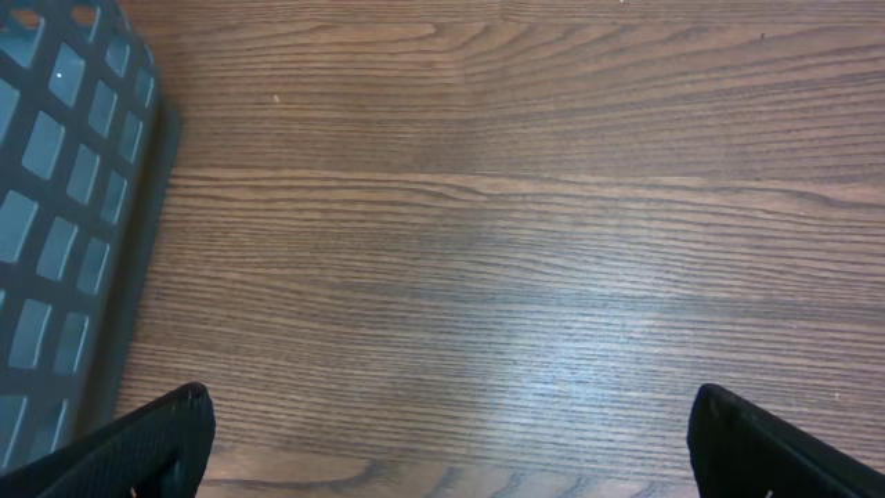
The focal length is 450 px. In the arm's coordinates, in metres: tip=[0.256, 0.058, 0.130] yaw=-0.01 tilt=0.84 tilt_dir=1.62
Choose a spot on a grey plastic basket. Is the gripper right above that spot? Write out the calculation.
Grey plastic basket: at (87, 123)
Going straight down, the gripper lands at: (459, 421)
Offset right in the picture ≈ -0.166 m
Offset up in the picture ≈ 0.122 m
Picture right, in the arm's axes = (cos(yaw), sin(yaw)) = (cos(-0.01), sin(-0.01)) = (1.000, -0.010)
Picture up, in the arm's axes = (-sin(yaw), cos(yaw)) = (0.010, 1.000)
Move = offset right × picture right + offset up × picture up = -0.166 × (1.000, -0.010) + 0.122 × (0.010, 1.000) = (-0.165, 0.124) m
Goal = tip + move = (0.256, 0.058) + (-0.165, 0.124) = (0.091, 0.182) m
Distance to move = √((-0.165)² + 0.124²) = 0.206 m
Lined up (within 0.02 m)? 0.206 ≥ 0.02, so no
